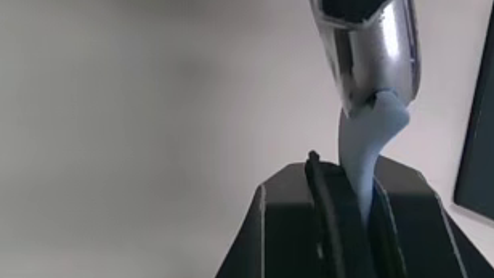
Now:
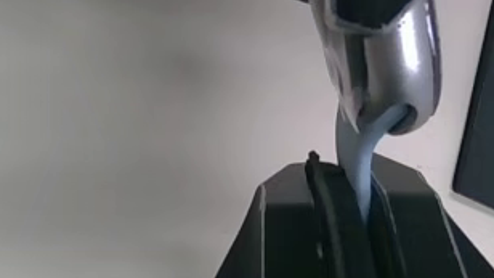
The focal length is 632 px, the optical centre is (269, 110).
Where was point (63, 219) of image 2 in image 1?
[70, 224]
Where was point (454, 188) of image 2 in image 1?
[455, 200]
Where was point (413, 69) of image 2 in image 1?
moved
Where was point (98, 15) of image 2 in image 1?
[106, 22]
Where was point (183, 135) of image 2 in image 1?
[189, 142]
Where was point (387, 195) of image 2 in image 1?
on the gripper
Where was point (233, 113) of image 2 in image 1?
[238, 120]
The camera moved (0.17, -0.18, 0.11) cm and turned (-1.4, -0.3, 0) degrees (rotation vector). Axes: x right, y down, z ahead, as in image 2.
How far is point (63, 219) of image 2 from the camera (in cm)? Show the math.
Same point in image 1: (70, 224)
Lens distortion: small
With the camera's turn undone = (70, 224) rotated by (1.4, 0.3, 0) degrees = (74, 208)
Shift in x = 74 − 63 = 11 px
Pixels from centre = 74 − 269 = -195 px
Depth = (focal length × move right − pixels from centre × move ahead) ÷ shift = (632 × 0.17 − (-195) × 0.11) ÷ 11 = (107.44 − (-21.45)) ÷ 11 = 128.89 ÷ 11 = 11.7 cm
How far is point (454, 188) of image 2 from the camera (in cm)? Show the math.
Same point in image 1: (455, 200)
Lens distortion: small
With the camera's turn undone = (455, 200) rotated by (1.4, 0.3, 0) degrees = (458, 184)
Shift in x = 458 − 454 = 4 px, too small to triangulate
Depth by eye ≈ 18.7 cm
